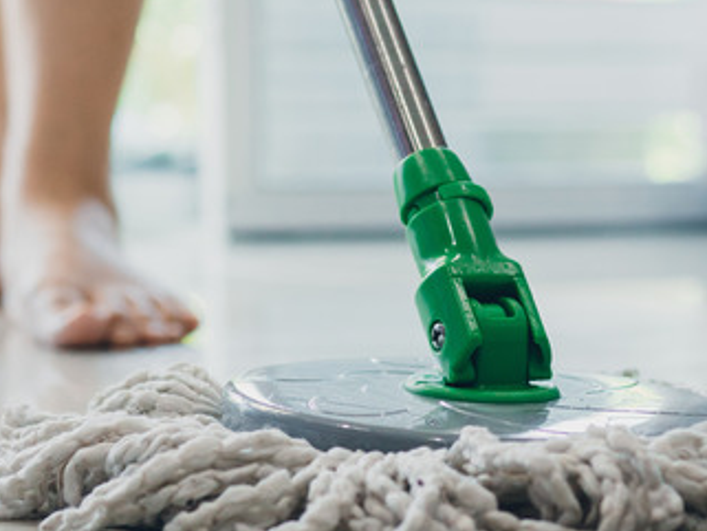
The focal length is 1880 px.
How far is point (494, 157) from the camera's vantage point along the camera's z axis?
2.73 m

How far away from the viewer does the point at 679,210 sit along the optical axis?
2.79m

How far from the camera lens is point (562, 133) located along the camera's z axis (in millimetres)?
2787

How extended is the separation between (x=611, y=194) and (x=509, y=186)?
0.54ft

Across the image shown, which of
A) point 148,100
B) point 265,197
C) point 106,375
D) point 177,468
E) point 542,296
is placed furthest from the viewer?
point 148,100

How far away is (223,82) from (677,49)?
0.77 m

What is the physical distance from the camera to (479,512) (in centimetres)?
60

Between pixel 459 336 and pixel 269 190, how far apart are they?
1813 mm

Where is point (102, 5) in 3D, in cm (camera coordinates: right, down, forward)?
(-18, -19, 139)

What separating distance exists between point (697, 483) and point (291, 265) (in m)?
1.39

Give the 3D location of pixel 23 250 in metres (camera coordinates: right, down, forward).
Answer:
(-0.23, -0.01, 1.34)

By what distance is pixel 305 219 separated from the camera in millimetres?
2517

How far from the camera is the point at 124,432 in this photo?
2.26ft

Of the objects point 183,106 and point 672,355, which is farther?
point 183,106

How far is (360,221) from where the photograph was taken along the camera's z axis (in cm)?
255

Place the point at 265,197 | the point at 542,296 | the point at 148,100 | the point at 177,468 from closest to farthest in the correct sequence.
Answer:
1. the point at 177,468
2. the point at 542,296
3. the point at 265,197
4. the point at 148,100

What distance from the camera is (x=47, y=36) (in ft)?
4.53

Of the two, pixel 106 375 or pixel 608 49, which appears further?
pixel 608 49

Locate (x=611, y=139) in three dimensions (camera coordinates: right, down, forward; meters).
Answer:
(0.39, -0.19, 2.85)

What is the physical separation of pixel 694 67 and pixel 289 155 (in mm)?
645

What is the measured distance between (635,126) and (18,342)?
1751 millimetres

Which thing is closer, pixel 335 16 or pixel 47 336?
pixel 47 336

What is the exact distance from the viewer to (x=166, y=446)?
0.66 metres
